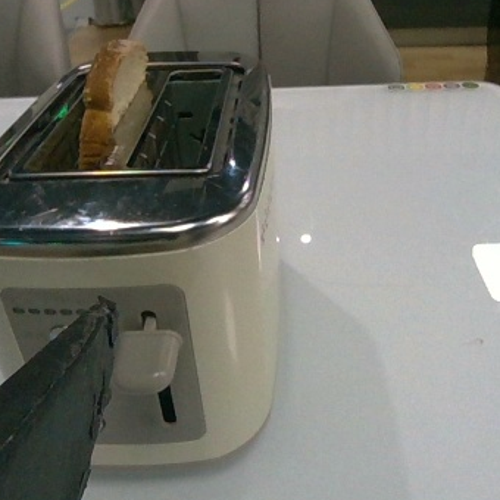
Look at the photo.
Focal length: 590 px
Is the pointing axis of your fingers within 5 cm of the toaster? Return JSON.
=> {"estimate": false}
